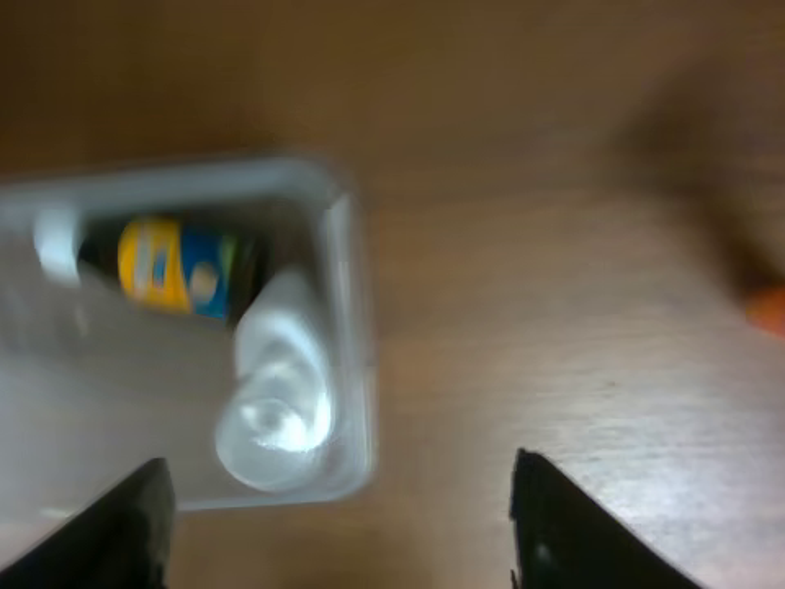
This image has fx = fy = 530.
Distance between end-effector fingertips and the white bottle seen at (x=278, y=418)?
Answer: About 7.0 centimetres from the white bottle seen at (x=278, y=418).
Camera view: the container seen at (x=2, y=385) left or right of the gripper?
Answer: Confirmed: left.
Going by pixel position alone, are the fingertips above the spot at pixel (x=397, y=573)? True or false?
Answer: True.
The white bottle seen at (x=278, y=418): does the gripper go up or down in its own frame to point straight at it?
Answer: In the tool frame, the vertical direction toward the white bottle seen at (x=278, y=418) is down.
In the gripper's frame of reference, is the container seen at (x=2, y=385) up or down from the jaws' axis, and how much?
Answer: The TCP, moving up or down in the gripper's frame to center on the container seen at (x=2, y=385), needs to go 11.3 centimetres down.
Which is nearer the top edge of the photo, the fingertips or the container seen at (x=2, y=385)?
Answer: The container seen at (x=2, y=385) is nearer the top of the photo than the fingertips.
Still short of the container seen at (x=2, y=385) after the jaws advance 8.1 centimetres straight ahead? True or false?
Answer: True.
